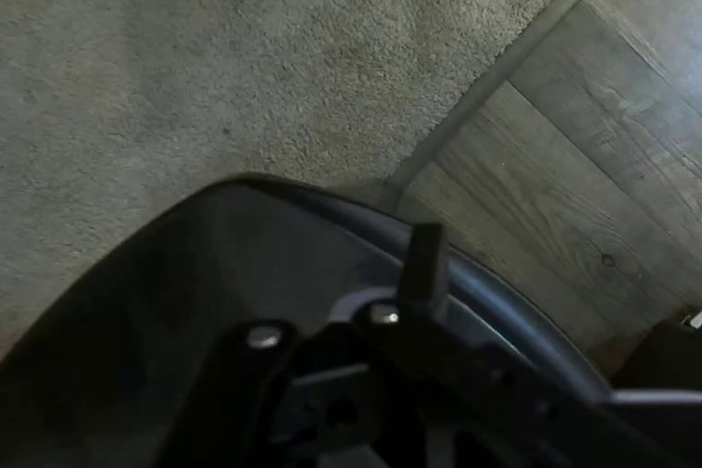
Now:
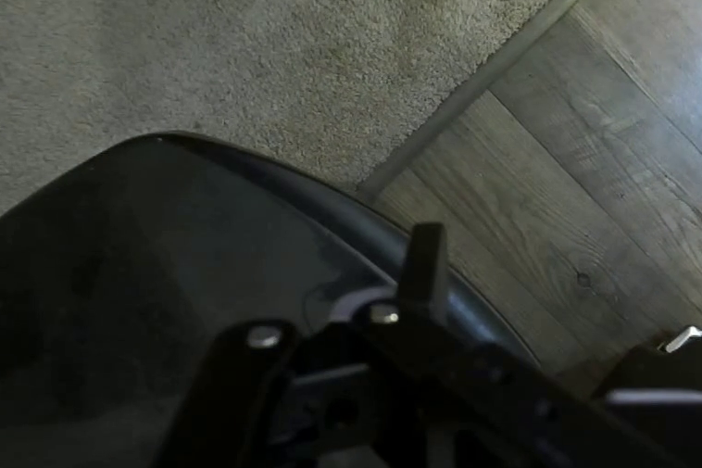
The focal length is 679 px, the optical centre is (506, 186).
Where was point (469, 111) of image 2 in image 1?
[489, 102]
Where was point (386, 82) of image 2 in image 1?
[407, 79]
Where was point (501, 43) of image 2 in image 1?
[517, 33]
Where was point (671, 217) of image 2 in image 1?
[691, 195]
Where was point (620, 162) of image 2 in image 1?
[638, 144]
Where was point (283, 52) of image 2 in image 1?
[305, 54]
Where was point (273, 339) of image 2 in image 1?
on the gripper
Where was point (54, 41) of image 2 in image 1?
[80, 55]
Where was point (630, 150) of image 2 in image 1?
[648, 132]
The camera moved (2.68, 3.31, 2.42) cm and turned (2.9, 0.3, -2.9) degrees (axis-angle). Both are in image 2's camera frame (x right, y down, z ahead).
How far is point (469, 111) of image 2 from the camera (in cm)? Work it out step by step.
Match in image 1: (489, 102)
Lens distortion: small
With the camera's turn undone = (489, 102) rotated by (-2.9, -0.3, 2.9) degrees = (489, 136)
Parallax in y = 136 - 111 = 25 px
Pixels from centre = 136 - 186 = -50 px
Depth = (focal length × move down - pixels from centre × move ahead) / parallax = (679 × 3.31 - (-50) × 2.42) / 25 = (2247.49 - (-121)) / 25 = 2368.49 / 25 = 94.7 cm
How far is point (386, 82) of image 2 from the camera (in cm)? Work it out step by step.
Match in image 1: (407, 79)
Lens distortion: small
With the camera's turn undone = (407, 79) rotated by (-2.9, -0.3, 2.9) degrees = (409, 109)
Parallax in y = 109 - 82 = 27 px
Pixels from centre = 109 - 186 = -77 px
Depth = (focal length × move down - pixels from centre × move ahead) / parallax = (679 × 3.31 - (-77) × 2.42) / 27 = (2247.49 - (-186.34)) / 27 = 2433.83 / 27 = 90.1 cm
